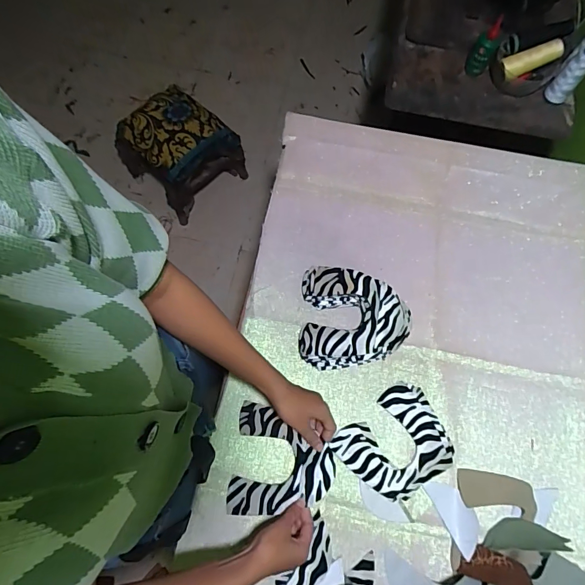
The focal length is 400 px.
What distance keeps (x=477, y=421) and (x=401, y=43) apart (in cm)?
82.5

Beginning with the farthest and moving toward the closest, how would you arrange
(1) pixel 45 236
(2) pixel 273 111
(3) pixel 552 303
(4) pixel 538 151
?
(2) pixel 273 111, (4) pixel 538 151, (3) pixel 552 303, (1) pixel 45 236

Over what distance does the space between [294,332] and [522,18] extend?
861 mm

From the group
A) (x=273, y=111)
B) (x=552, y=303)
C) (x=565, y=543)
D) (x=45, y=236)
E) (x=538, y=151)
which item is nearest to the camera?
(x=45, y=236)

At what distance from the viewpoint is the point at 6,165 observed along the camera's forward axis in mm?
208

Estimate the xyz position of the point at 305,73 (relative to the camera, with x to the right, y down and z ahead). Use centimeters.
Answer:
(5.9, -100.5, 181.6)

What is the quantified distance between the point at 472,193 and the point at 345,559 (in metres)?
0.667

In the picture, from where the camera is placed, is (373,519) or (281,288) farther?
(281,288)

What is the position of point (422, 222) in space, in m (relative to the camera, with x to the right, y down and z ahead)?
(0.246, -0.133, 0.750)

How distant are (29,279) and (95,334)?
0.048 meters

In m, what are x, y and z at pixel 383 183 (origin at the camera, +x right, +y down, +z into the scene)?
(0.178, -0.214, 0.777)

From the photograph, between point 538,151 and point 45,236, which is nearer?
point 45,236

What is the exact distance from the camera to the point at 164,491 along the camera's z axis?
0.387 meters

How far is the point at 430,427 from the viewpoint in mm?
620

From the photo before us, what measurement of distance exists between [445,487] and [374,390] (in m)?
0.174

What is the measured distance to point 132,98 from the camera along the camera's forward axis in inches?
72.43

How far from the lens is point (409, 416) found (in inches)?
24.72

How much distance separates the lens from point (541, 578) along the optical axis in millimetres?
532

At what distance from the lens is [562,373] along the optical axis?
0.655m

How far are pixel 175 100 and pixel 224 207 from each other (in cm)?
42.6

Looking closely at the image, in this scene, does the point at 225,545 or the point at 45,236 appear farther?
the point at 225,545

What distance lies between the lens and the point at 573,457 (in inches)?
24.34

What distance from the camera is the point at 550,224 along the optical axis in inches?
29.44
